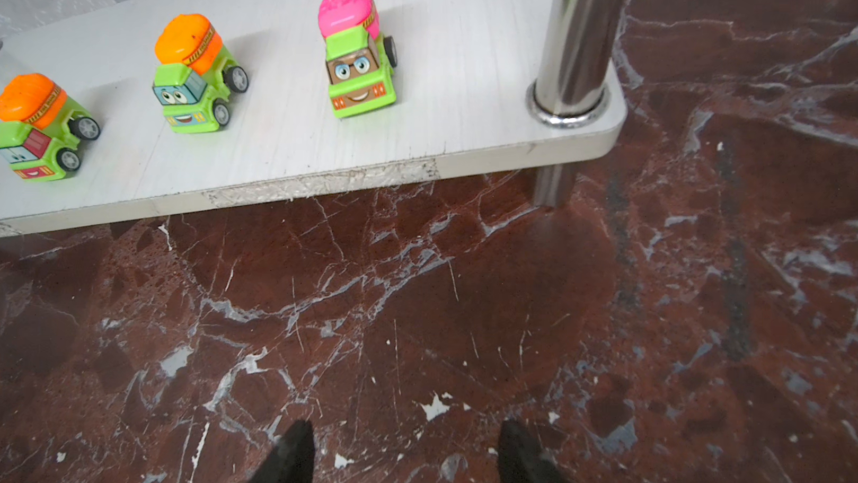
Q1. Would the orange-topped lime truck seen at (197, 78) be in the half of this photo touching the neighbouring image if the neighbour went on the right?
A1. no

Q2. Asked which side of the pink-topped truck seen at (359, 52) the orange-topped lime truck seen at (197, 78) is on, which answer would be a lie, left or right?
A2. right

